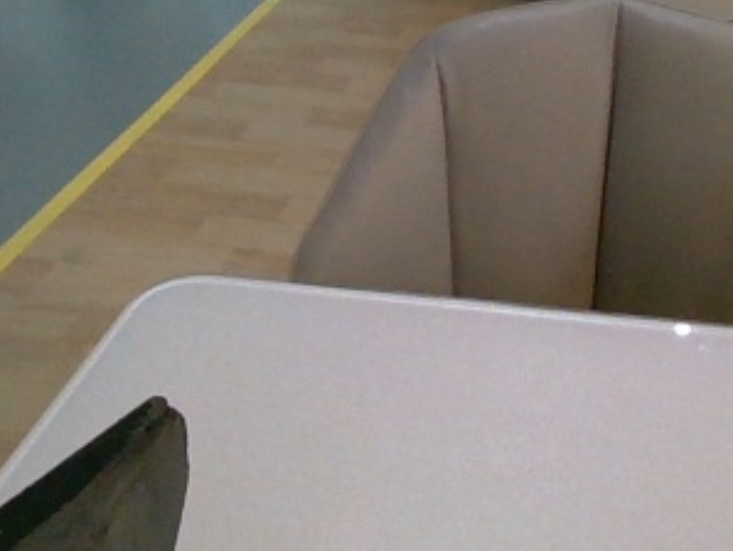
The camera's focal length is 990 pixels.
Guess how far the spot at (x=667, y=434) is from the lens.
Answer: That's 597 millimetres.
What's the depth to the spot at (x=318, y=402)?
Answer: About 646 millimetres from the camera.
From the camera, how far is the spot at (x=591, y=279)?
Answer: 819 millimetres, roughly.
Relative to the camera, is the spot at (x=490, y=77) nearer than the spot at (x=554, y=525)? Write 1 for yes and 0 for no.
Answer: 0
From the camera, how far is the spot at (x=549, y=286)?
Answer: It's about 821 millimetres away.
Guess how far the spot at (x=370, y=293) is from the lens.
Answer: That's 755 millimetres.
